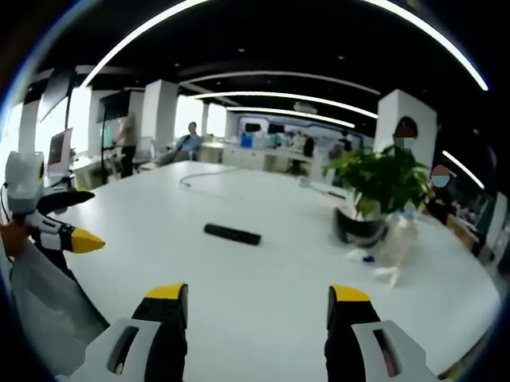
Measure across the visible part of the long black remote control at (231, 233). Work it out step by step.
Actual span: about 14.7 cm
Edges: (204, 227), (260, 241)
Span in the image = sqrt((260 - 204)^2 + (241 - 227)^2) = 58 px
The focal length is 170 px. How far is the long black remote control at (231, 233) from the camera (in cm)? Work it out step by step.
Depth = focal length * actual span / span in the image = 170 * 14.7 / 58 = 43.1 cm
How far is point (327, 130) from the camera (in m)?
4.607
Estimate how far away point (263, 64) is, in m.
2.585
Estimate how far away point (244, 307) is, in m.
0.233
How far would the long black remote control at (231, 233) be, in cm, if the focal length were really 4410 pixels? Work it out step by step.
Depth = focal length * actual span / span in the image = 4410 * 14.7 / 58 = 1117.7 cm
